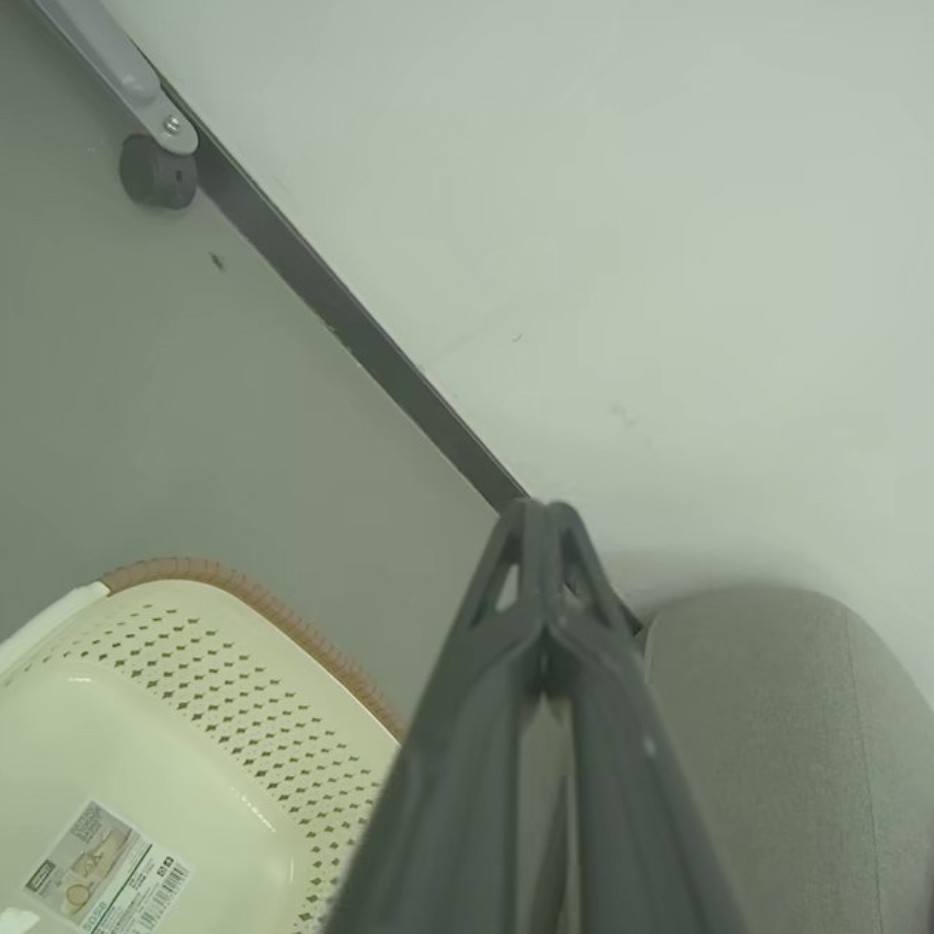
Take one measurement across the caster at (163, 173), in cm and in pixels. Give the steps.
True size ≈ 6.9 cm
Edges: (118, 165), (196, 179)
Size in pixels = sqrt((196 - 118)^2 + (179 - 165)^2) = 79 px
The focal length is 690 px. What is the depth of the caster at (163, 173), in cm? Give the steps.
Depth = focal length * true size / size in pixels = 690 * 6.9 / 79 = 60.3 cm
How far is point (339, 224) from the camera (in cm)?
67.6
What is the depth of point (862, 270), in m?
0.584
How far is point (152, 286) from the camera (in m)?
0.597
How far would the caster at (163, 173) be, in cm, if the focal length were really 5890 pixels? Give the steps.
Depth = focal length * true size / size in pixels = 5890 * 6.9 / 79 = 514.4 cm
